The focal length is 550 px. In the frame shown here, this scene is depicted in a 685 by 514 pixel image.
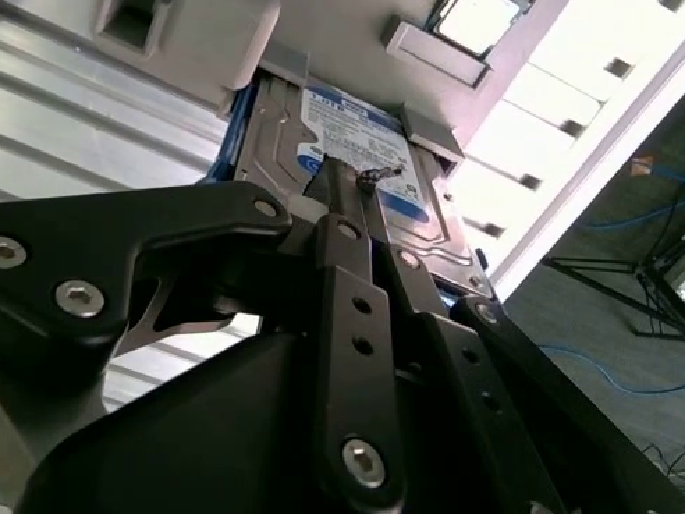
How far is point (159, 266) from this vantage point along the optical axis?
3.63 inches

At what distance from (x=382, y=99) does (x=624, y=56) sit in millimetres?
134

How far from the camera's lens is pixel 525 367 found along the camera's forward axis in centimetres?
10.8

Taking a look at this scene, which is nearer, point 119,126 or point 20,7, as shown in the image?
point 20,7

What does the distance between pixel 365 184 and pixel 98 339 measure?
0.099m

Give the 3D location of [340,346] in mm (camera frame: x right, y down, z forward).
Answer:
(0, 13, 82)

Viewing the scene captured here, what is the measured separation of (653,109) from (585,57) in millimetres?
55

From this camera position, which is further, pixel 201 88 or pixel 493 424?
pixel 201 88

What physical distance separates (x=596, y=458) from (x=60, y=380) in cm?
8.2

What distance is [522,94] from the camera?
316mm

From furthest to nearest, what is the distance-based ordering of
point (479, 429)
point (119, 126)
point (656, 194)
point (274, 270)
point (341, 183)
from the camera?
point (656, 194)
point (119, 126)
point (341, 183)
point (274, 270)
point (479, 429)

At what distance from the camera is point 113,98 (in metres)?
0.305

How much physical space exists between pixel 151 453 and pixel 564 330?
1.578m

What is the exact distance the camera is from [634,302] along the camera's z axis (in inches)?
44.81

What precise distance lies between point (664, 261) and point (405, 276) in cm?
134.4

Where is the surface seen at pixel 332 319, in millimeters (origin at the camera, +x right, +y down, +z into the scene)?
(-2, 10, 87)

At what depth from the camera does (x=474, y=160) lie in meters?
0.339

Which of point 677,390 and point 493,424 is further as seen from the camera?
point 677,390

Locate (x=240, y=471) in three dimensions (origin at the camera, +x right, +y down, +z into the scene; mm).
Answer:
(-12, 25, 64)

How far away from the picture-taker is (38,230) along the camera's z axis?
7.7 cm

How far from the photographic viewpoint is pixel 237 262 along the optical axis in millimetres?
106

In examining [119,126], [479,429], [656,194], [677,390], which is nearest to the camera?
[479,429]

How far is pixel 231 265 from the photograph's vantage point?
10.6 cm
